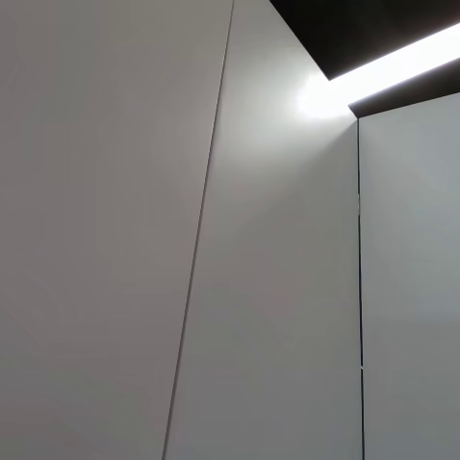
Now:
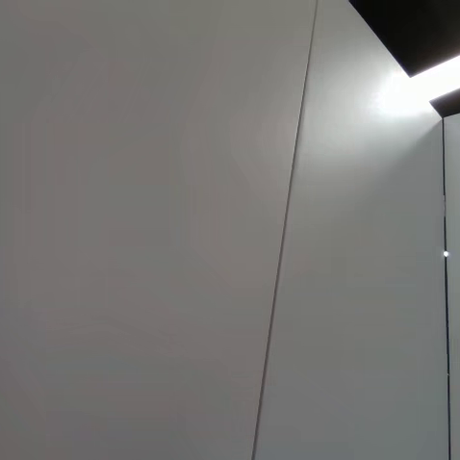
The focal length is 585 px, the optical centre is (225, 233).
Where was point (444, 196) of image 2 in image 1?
[359, 196]
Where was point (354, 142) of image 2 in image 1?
[272, 142]
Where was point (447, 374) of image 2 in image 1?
[362, 370]
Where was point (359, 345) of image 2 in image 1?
[275, 345]
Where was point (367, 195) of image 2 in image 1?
[284, 195]
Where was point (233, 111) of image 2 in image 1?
[145, 106]
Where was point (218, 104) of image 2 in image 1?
[129, 98]
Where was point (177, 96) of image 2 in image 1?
[83, 88]
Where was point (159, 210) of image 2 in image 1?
[61, 209]
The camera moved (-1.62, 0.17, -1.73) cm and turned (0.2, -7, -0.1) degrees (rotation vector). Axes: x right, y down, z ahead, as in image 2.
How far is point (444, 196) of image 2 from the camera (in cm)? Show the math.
Match in image 1: (359, 196)
Lens distortion: small
Without the rotation = (359, 196) rotated by (-0.2, 7, 0.1) degrees = (437, 197)
Disparity in x = 437 − 444 = -7 px, too small to triangulate
Depth ≈ 107.1 cm
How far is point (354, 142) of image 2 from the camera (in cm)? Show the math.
Match in image 1: (272, 142)
Lens distortion: small
Without the rotation = (272, 142) rotated by (-0.2, 7, 0.1) degrees = (345, 143)
Disparity in x = 345 − 354 = -9 px, too small to triangulate
Depth ≈ 83.3 cm
